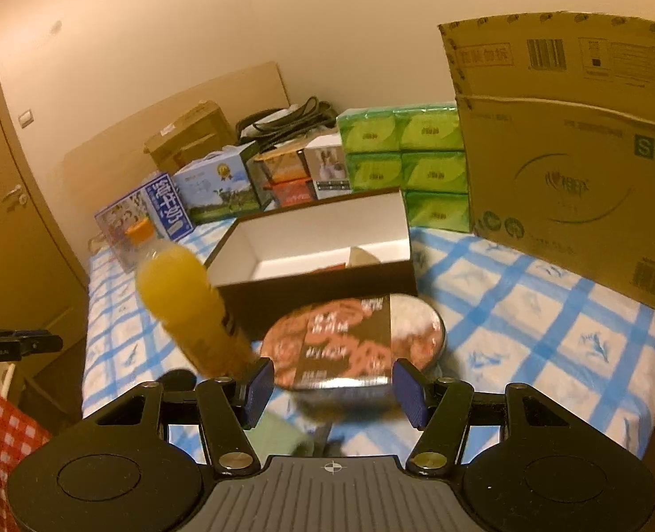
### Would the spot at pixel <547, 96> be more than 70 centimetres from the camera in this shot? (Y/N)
N

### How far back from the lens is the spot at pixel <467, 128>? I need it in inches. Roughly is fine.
Around 19 inches.

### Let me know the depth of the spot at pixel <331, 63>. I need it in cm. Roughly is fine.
Somewhere near 141 centimetres.

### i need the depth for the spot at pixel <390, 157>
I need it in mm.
Approximately 632 millimetres.

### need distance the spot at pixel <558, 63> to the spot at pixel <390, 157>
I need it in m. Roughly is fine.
Around 0.39 metres.

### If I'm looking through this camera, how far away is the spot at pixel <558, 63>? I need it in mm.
Estimated at 286 millimetres.

